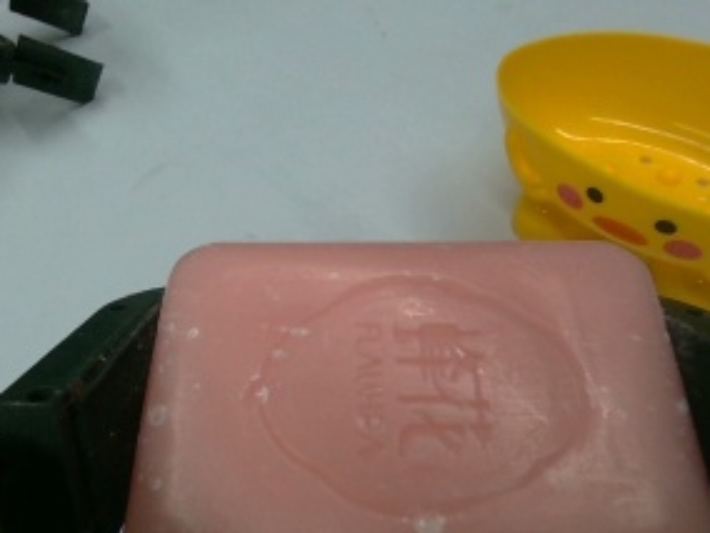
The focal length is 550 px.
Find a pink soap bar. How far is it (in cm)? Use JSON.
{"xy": [416, 439], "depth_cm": 6.8}
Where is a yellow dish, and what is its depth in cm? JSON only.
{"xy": [693, 156], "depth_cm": 18.9}
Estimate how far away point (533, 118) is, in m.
0.197
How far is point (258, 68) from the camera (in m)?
0.299
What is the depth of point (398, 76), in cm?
28.0
